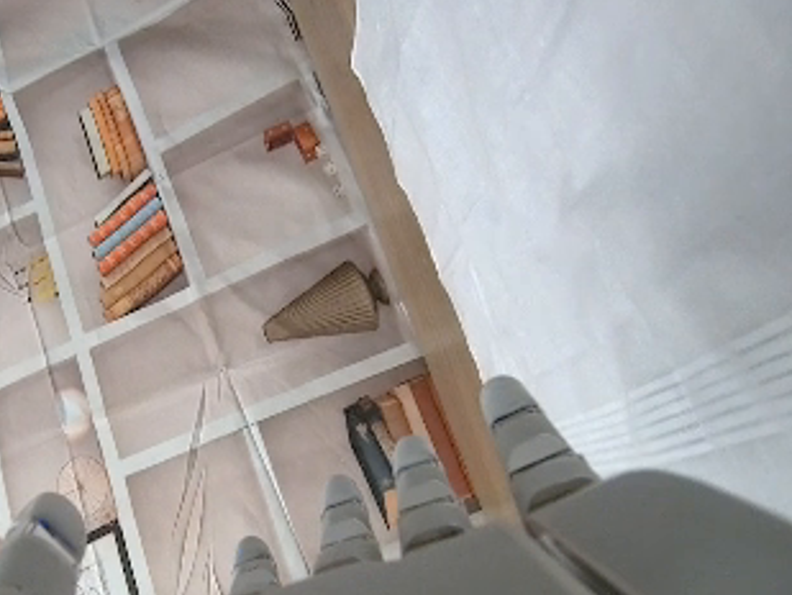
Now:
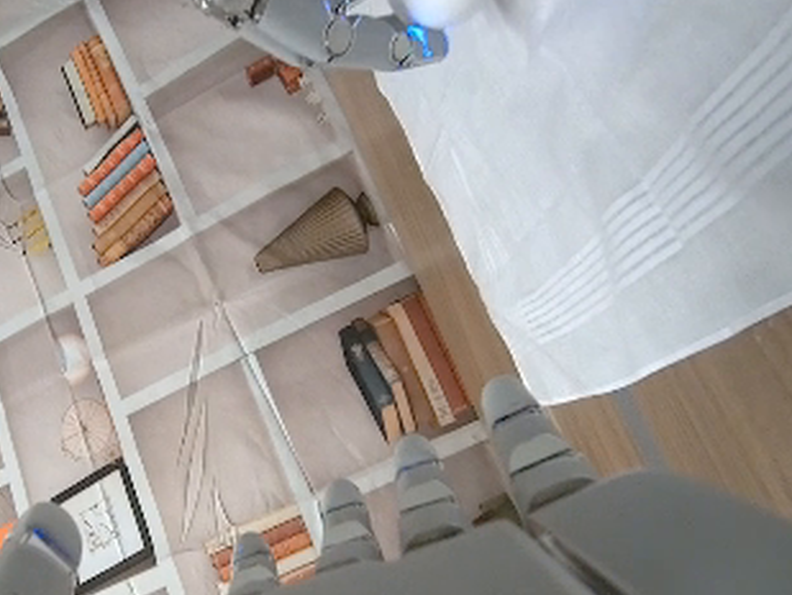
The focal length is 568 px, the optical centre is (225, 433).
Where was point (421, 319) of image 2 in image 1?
[428, 402]
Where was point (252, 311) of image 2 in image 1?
[257, 381]
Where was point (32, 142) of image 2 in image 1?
[44, 187]
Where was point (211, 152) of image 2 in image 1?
[224, 214]
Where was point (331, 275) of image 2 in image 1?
[339, 350]
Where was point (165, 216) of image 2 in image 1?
[174, 275]
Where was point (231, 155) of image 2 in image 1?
[245, 218]
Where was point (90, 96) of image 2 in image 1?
[106, 146]
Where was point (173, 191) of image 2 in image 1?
[183, 250]
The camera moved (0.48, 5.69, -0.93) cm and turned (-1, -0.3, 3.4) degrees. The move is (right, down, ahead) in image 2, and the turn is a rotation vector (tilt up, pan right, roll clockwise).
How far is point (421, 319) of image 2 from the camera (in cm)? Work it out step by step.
Same point in image 1: (428, 402)
Lens distortion: small, but non-square pixels can throw off triangulation
Estimated depth ≈ 57.2 cm
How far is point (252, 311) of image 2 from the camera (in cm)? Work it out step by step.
Same point in image 1: (257, 381)
Lens distortion: small, but non-square pixels can throw off triangulation
Estimated depth ≈ 60.9 cm
